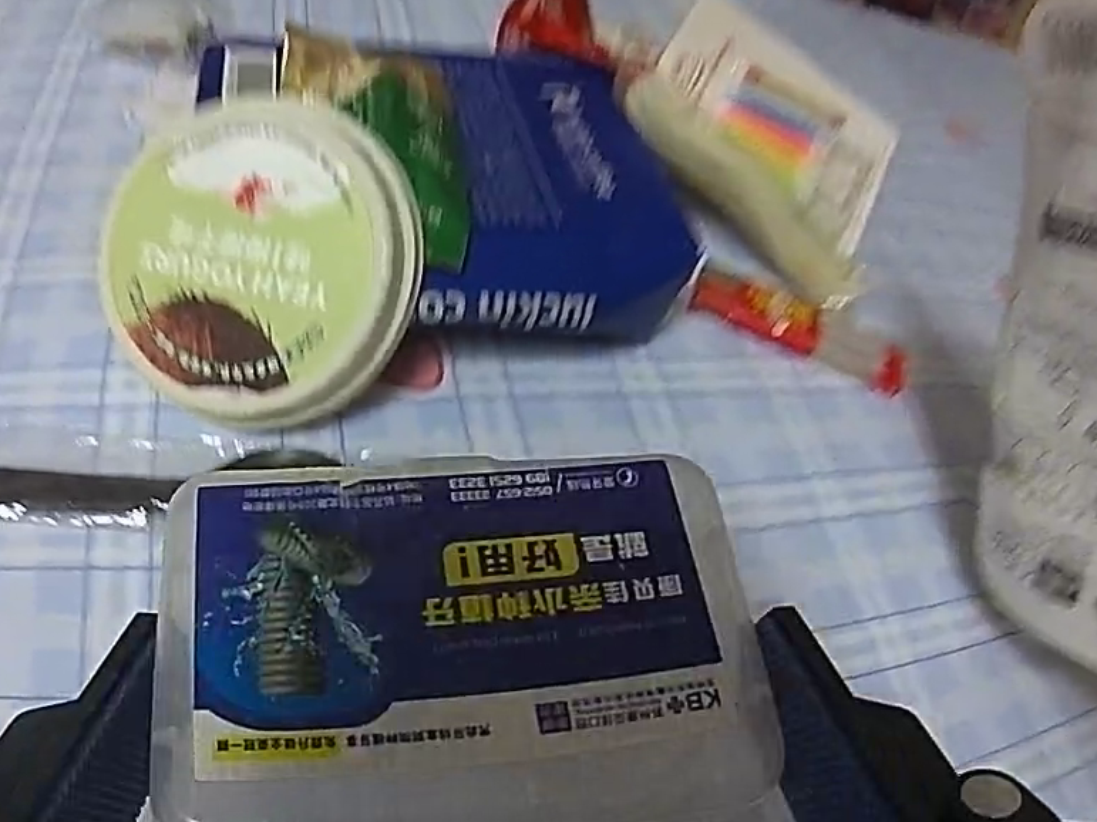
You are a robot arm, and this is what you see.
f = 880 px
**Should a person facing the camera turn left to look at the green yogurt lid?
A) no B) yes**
A)

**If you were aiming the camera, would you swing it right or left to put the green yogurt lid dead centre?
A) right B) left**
B)

